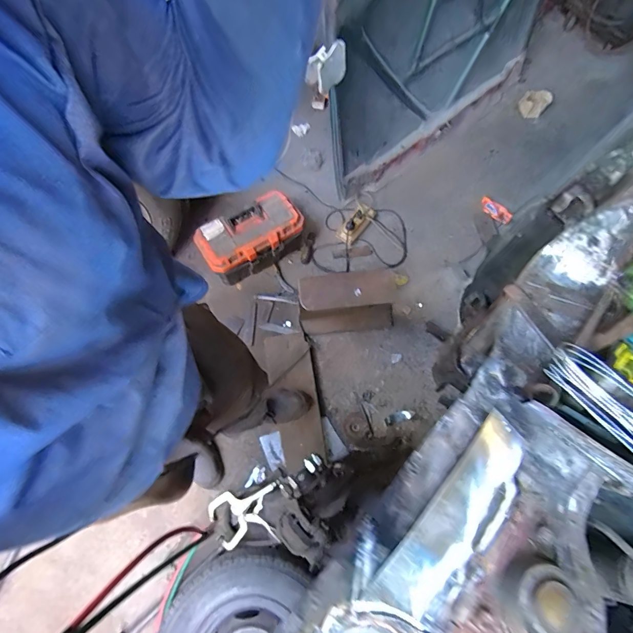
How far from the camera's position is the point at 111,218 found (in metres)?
0.265

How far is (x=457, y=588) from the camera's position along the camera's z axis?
13.67 inches

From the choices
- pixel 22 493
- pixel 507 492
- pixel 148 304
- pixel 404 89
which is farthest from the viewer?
pixel 404 89

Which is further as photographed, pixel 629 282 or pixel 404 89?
pixel 404 89

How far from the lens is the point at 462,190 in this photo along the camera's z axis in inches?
70.45

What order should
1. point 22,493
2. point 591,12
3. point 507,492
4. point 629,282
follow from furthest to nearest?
1. point 591,12
2. point 629,282
3. point 507,492
4. point 22,493

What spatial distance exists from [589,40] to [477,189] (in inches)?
46.13

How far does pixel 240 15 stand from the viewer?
9.42 inches

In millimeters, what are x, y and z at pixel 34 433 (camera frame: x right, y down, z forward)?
(-169, 70, 232)

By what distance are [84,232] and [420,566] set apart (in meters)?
0.377

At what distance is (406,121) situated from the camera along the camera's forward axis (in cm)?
164.4

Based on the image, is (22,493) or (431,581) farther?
(431,581)

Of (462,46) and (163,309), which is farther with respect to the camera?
(462,46)

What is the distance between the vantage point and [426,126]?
68.87 inches

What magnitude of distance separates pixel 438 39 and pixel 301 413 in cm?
145.2

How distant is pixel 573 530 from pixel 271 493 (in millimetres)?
999

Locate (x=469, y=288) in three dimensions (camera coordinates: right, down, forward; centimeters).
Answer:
(34.5, -6.3, 87.6)

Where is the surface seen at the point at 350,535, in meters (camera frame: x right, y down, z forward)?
(0.031, 0.202, 0.358)

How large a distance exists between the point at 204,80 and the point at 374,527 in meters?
0.399

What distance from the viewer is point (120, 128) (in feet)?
0.909

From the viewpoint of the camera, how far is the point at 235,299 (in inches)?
61.22

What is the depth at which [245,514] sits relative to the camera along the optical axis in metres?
1.238

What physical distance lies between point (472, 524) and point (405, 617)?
10.2 centimetres
